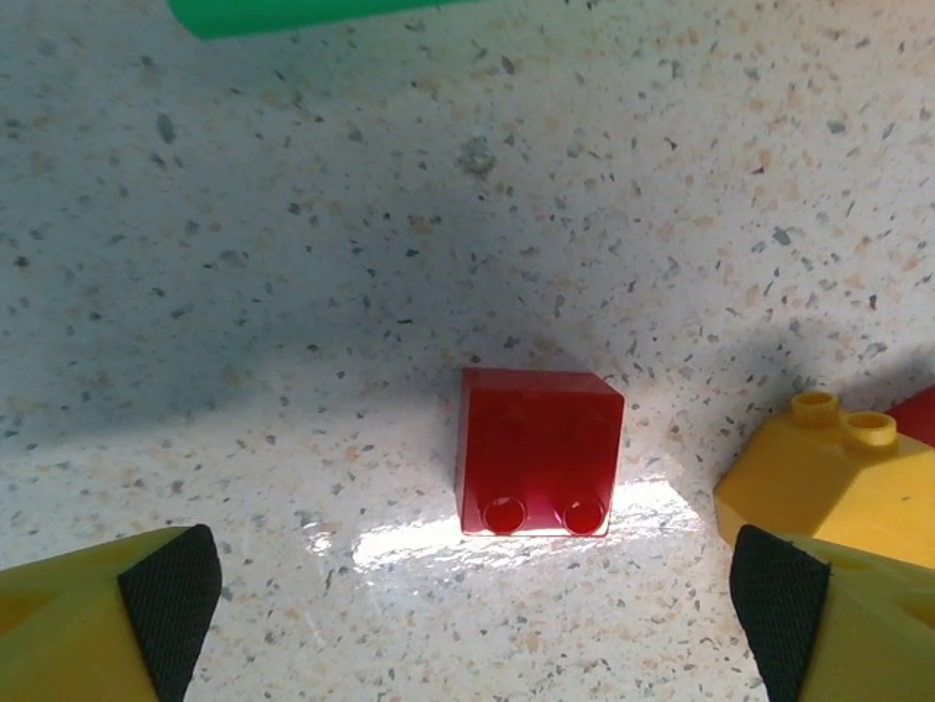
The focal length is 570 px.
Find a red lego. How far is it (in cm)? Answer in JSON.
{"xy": [541, 432], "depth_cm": 11.4}
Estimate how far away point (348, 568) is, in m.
0.137
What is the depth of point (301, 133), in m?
0.117
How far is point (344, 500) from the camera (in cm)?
13.4
